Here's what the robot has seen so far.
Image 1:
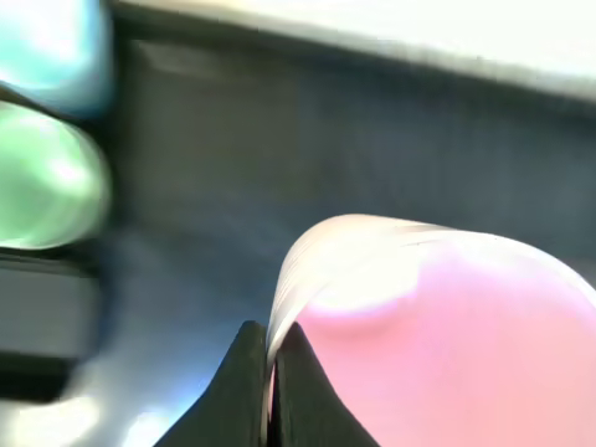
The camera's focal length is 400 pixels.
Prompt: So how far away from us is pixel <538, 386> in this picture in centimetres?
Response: 12.4 centimetres.

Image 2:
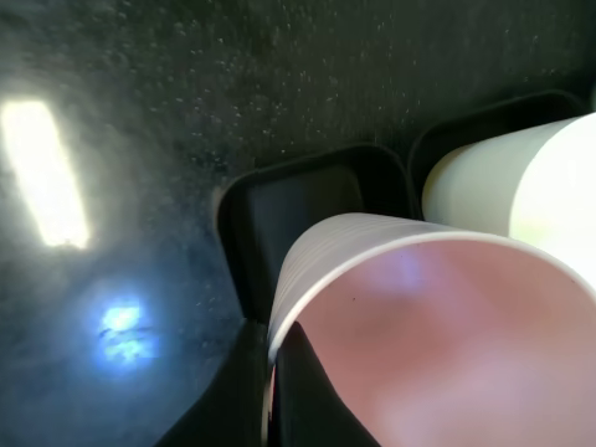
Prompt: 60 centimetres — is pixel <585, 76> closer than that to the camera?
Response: Yes.

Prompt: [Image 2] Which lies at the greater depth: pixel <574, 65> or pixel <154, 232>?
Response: Pixel <574, 65>.

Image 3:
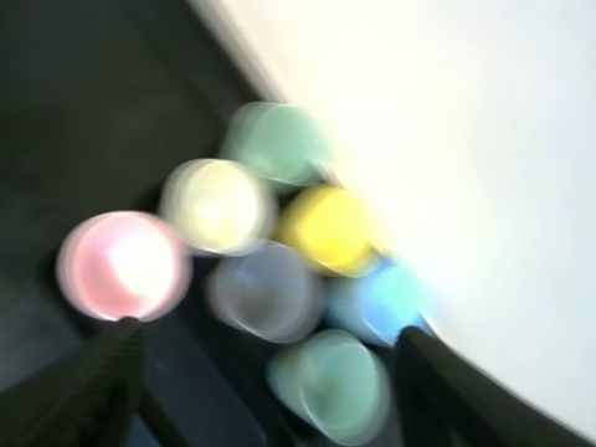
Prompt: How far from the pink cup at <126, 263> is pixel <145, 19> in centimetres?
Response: 29.9 centimetres.

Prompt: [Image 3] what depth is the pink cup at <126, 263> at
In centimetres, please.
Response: 27.8 centimetres.

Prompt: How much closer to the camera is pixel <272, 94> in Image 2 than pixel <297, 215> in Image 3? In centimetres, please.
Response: 16.0 centimetres.

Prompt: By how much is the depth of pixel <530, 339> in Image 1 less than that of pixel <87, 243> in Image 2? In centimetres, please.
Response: 6.4 centimetres.

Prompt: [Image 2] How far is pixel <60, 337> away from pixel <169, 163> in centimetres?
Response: 10.6 centimetres.

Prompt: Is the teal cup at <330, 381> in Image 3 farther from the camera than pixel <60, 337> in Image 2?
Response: Yes.

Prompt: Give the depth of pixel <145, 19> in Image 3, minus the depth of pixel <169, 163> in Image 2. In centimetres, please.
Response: 22.7 centimetres.

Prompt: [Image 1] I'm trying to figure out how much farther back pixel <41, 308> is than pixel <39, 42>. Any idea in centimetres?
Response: 5.2 centimetres.

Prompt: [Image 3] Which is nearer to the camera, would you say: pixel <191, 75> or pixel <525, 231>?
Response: Pixel <525, 231>.

